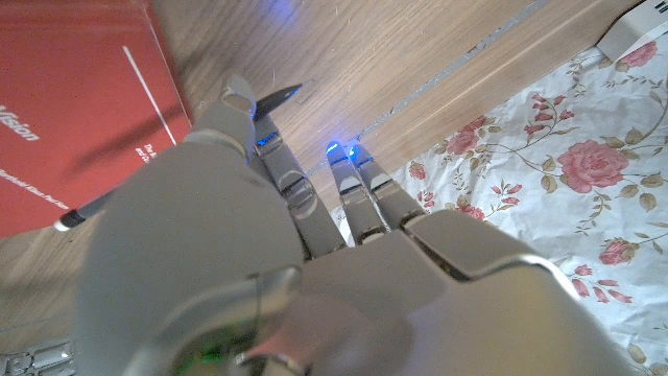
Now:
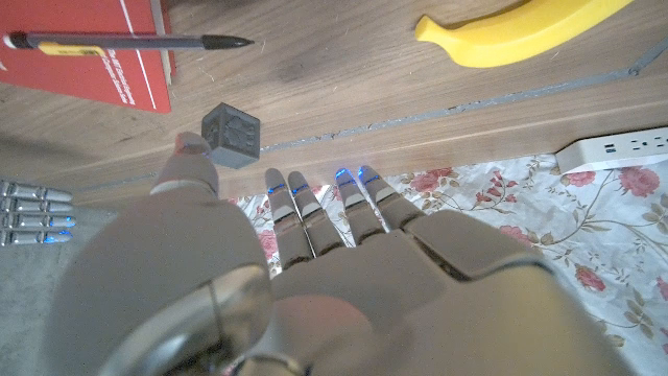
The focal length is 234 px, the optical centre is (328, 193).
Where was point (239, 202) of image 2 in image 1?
hidden
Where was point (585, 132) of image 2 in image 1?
[625, 4]
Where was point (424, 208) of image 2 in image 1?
[473, 168]
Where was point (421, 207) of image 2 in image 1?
[468, 169]
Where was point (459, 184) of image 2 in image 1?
[500, 127]
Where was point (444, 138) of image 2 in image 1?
[469, 87]
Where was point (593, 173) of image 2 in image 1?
[652, 44]
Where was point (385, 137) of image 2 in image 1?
[409, 114]
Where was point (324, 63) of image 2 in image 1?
[334, 66]
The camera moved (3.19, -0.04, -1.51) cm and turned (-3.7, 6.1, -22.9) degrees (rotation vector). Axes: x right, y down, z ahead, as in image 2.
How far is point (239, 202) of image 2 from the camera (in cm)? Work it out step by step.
Match in image 1: hidden, so can't triangulate
Depth by eye ≈ 73.7 cm
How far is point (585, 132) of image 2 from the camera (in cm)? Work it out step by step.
Match in image 1: (625, 4)
Lens distortion: small, but non-square pixels can throw off triangulation
Depth by eye ≈ 39.7 cm
